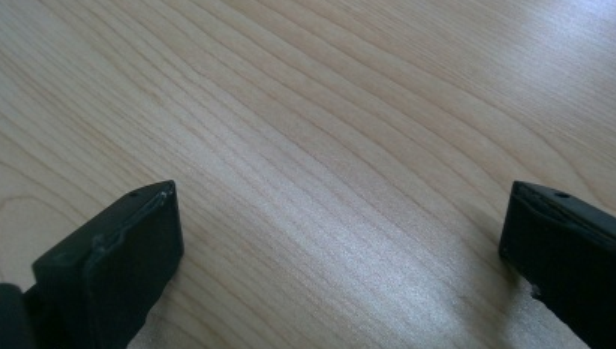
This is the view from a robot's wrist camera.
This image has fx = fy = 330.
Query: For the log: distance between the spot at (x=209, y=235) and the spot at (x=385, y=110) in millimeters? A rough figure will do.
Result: 75
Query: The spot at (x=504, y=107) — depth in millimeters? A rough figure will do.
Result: 120
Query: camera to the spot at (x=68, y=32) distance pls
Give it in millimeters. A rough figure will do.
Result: 141
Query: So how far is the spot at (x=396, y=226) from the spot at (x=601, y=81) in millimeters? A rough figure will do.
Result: 104
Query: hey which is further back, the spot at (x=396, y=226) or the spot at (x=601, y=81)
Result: spot at (x=601, y=81)
